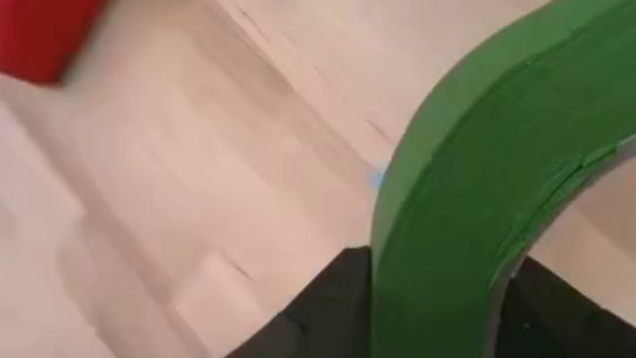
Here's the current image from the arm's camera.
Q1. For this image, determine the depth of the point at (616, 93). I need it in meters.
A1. roughly 0.072 m

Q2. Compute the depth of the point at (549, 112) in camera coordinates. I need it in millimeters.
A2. roughly 74 mm

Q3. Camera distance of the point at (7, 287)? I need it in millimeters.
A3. roughly 362 mm

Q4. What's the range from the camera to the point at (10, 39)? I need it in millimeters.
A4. roughly 300 mm

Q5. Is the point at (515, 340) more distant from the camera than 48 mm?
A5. yes

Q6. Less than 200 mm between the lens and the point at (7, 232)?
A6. no

